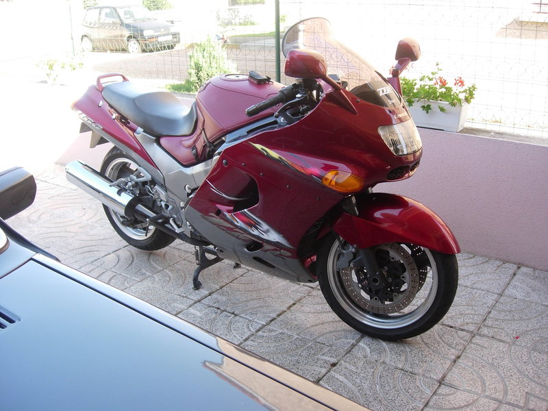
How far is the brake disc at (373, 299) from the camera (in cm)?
242.7
